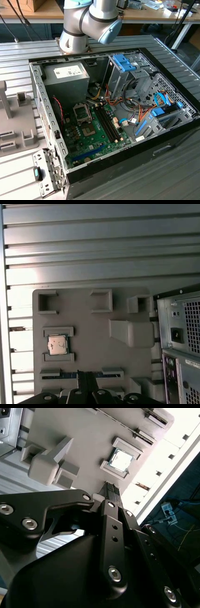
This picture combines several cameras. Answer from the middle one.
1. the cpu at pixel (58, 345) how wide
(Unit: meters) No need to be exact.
0.03 m
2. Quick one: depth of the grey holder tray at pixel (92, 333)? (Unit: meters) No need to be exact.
0.34 m
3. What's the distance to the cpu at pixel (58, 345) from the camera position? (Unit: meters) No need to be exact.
0.33 m
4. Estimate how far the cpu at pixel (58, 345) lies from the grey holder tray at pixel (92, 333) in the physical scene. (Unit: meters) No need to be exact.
0.07 m
